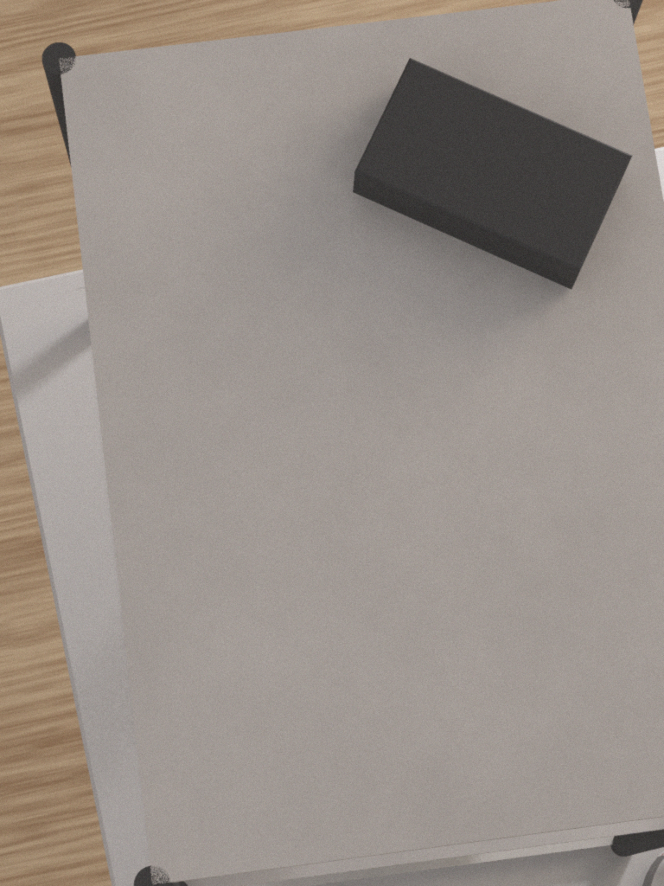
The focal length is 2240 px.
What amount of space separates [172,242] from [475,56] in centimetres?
12.7

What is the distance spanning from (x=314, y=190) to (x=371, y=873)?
386 millimetres

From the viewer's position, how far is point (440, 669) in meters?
0.743

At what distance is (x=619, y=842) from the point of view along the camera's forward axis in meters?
1.020

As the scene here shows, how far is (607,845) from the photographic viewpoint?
1.048m

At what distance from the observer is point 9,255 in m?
2.084

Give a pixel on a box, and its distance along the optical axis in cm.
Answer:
[490, 173], 75.7 cm

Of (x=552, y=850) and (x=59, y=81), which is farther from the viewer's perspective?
(x=552, y=850)

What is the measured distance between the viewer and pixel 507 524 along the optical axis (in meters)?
0.754

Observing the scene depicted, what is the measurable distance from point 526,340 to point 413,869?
0.356 metres

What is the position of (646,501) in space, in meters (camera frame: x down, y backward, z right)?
(0.020, -0.757, 0.106)

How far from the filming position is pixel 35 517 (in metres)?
2.031

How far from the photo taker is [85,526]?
107.6 cm

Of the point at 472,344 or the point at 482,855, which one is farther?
the point at 482,855

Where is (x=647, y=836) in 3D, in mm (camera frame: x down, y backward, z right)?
(166, -943, 133)

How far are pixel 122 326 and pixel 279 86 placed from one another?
4.04 inches

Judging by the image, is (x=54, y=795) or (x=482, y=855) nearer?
(x=482, y=855)

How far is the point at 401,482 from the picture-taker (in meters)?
0.757
